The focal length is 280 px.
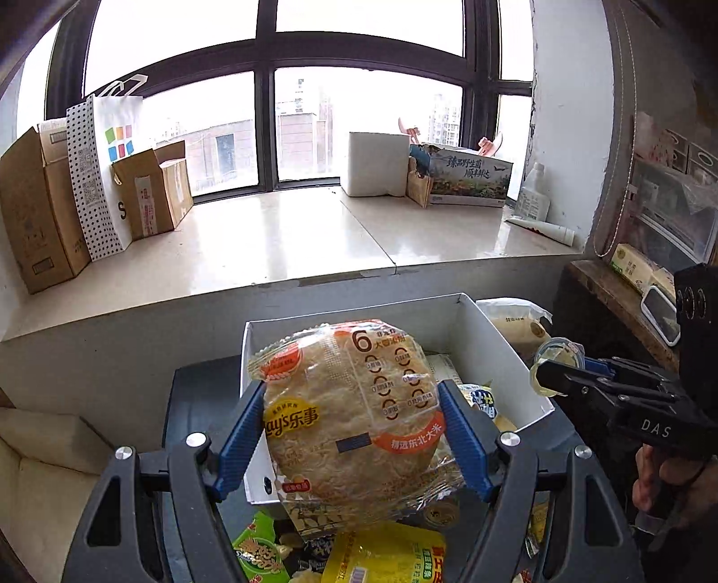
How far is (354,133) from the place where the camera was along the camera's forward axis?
0.578 metres

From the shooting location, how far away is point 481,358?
0.331m

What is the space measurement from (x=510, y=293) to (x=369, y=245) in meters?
0.313

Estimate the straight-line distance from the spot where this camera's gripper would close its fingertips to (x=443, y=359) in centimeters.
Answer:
27.2

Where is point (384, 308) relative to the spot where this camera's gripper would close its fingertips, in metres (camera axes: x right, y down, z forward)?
(0.038, -0.037, 0.209)

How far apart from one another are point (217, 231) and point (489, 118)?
37.52 inches

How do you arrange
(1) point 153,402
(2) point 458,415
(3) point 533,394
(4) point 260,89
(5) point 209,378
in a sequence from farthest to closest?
1. (4) point 260,89
2. (1) point 153,402
3. (5) point 209,378
4. (3) point 533,394
5. (2) point 458,415

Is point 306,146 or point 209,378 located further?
point 306,146

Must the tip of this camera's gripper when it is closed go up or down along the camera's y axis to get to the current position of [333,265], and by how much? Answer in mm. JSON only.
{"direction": "up", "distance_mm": 99}

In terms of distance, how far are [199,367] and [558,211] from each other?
0.905 m

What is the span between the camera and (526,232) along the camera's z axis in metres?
0.579

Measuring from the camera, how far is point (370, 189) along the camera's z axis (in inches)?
26.85

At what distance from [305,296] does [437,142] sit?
836mm

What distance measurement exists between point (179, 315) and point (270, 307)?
138 millimetres

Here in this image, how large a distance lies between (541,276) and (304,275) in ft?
1.649

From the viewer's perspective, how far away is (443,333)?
388 mm

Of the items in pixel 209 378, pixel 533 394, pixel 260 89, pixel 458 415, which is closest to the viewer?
pixel 458 415

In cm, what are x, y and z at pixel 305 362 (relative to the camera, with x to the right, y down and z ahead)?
(-1.9, 2.0, 10.7)

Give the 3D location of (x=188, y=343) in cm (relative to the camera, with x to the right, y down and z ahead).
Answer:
(-25.5, 5.1, 36.8)

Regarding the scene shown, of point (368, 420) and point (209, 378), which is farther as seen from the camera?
point (209, 378)

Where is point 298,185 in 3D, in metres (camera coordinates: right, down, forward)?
(-0.173, -0.389, 0.787)

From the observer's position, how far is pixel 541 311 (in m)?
0.329

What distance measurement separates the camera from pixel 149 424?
0.450m

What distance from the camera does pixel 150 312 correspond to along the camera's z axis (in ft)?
1.042

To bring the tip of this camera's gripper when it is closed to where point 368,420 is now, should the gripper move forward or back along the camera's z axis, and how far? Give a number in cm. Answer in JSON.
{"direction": "back", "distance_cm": 3.2}

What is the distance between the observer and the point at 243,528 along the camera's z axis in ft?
0.696

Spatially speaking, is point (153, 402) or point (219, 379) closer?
point (219, 379)
